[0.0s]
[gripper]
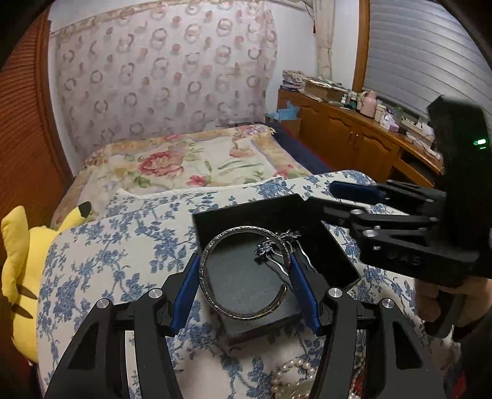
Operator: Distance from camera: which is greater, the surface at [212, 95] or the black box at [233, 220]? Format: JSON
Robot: {"answer": "surface at [212, 95]"}
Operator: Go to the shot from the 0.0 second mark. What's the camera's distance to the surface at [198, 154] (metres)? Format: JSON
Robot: {"answer_m": 1.004}
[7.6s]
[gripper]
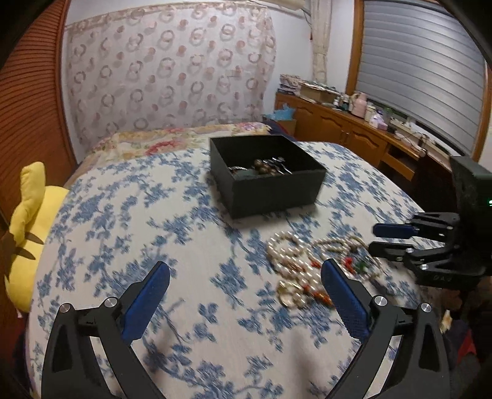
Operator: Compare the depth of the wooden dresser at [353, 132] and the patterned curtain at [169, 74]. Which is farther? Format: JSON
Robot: {"answer": "patterned curtain"}
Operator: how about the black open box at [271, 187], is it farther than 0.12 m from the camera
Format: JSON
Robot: {"answer": true}
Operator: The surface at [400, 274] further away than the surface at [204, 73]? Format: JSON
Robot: {"answer": false}
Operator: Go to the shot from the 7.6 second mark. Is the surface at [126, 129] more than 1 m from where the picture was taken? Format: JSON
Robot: {"answer": true}
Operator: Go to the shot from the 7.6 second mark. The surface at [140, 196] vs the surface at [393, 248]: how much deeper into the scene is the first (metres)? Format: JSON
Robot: {"answer_m": 0.098}
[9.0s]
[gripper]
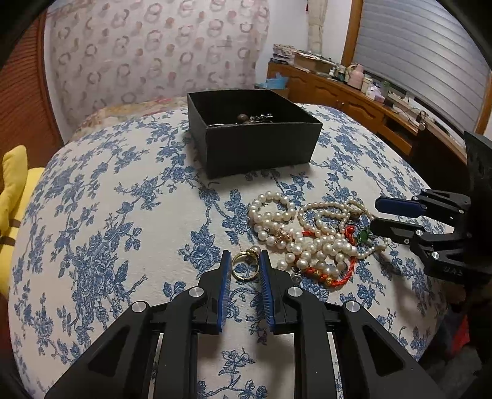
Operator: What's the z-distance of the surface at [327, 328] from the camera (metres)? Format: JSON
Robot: {"answer_m": 0.064}
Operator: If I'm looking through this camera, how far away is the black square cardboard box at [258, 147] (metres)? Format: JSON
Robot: {"answer_m": 0.175}
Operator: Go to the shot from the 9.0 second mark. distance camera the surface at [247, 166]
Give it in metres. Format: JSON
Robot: {"answer_m": 0.190}
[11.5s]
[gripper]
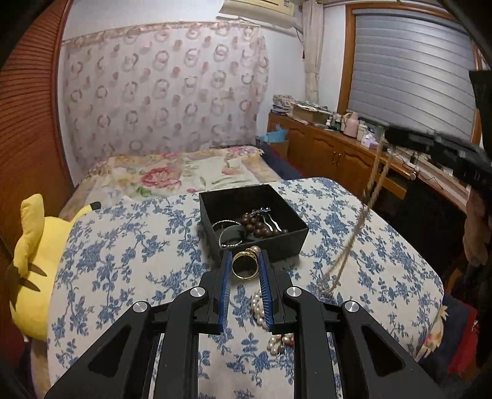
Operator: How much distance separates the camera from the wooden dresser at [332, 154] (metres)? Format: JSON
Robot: {"answer_m": 1.460}
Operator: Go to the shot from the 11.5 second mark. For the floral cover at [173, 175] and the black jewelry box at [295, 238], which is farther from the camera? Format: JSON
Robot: {"answer": "floral cover"}
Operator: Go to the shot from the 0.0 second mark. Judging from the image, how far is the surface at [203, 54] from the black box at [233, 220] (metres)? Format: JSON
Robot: {"answer_m": 1.916}
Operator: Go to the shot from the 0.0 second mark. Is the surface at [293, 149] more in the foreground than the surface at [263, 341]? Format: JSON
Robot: {"answer": false}
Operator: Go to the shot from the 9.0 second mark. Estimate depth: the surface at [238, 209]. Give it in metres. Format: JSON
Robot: {"answer_m": 0.165}
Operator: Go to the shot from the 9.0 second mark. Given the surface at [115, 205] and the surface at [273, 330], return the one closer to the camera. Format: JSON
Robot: {"answer": "surface at [273, 330]"}
